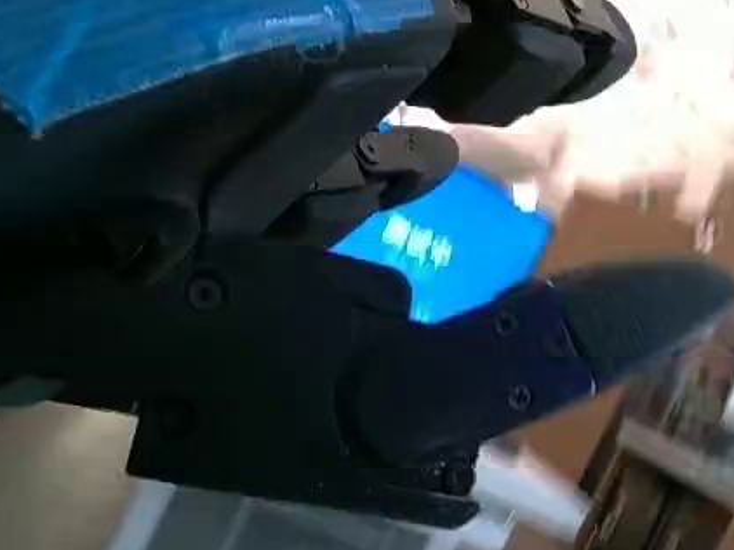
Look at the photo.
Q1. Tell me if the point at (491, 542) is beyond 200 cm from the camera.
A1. no

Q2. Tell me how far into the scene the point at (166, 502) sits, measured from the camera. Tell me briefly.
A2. The point at (166, 502) appears at a camera distance of 1.121 m.

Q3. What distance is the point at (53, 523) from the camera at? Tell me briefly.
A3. The distance from the camera to the point at (53, 523) is 1.520 m.

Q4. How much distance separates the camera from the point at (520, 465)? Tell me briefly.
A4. The point at (520, 465) lies at roughly 1.143 m from the camera.

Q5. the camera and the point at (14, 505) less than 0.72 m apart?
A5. no

